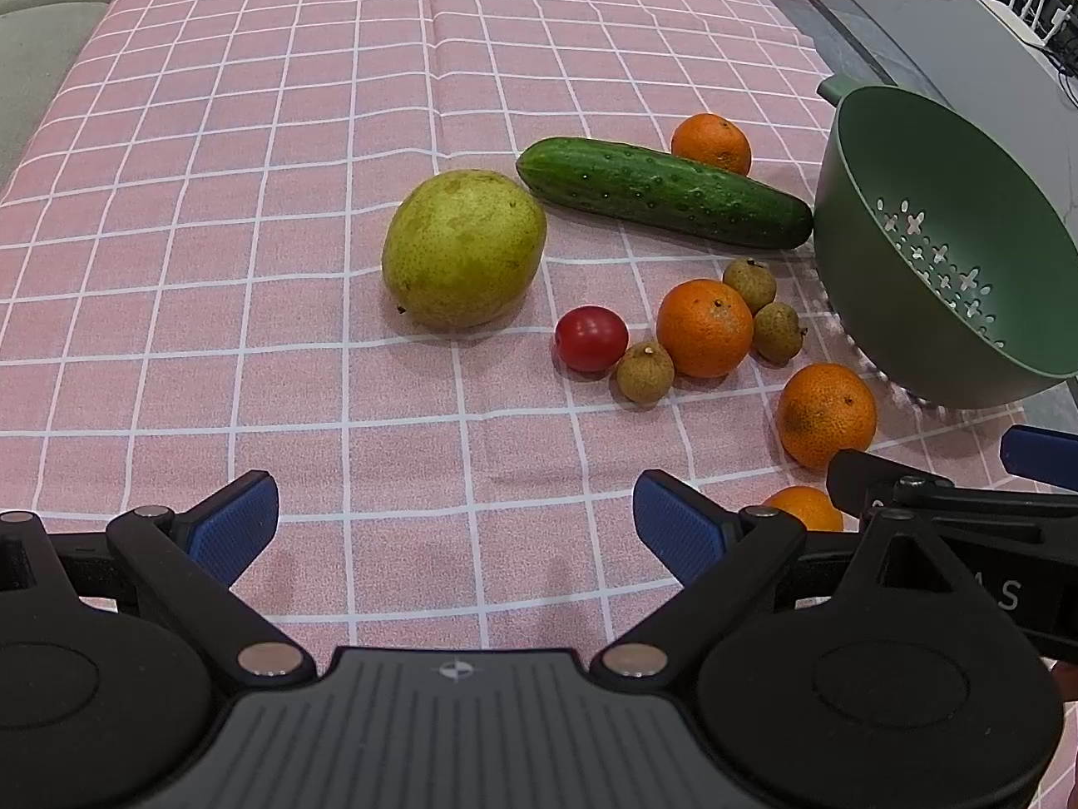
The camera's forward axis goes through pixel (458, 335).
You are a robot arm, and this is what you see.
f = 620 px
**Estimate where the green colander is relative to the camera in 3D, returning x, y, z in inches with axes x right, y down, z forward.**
(10.9, -4.1, 12.3)

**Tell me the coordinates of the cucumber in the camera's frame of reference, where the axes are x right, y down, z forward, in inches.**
(3.9, -2.8, 11.2)

